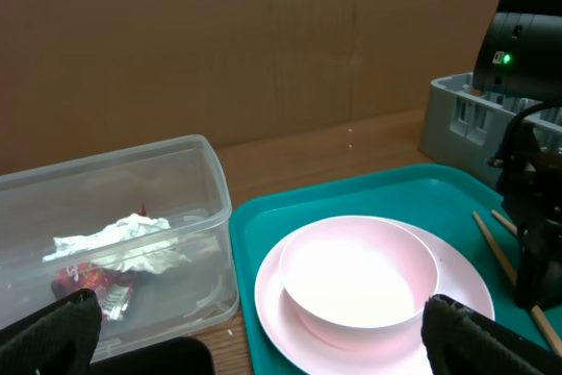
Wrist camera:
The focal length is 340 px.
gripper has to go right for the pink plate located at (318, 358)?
yes
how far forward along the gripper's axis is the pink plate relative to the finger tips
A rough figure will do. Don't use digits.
ninety-five millimetres
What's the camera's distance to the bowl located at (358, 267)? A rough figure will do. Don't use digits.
three hundred thirteen millimetres
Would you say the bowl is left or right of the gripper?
right
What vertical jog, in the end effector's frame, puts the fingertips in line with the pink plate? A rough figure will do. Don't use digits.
down: one hundred forty-seven millimetres
